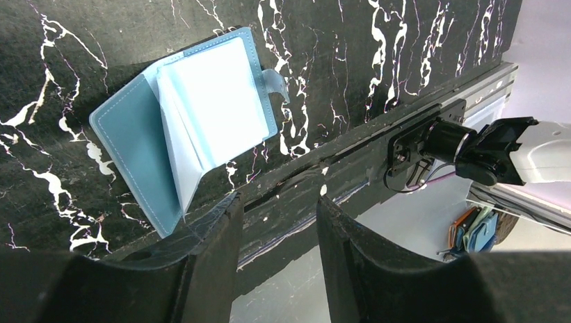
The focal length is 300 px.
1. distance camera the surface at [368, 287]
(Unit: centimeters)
6.0cm.
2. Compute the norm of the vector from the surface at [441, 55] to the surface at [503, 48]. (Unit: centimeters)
21.7cm.
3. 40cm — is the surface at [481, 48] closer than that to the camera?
Nope.
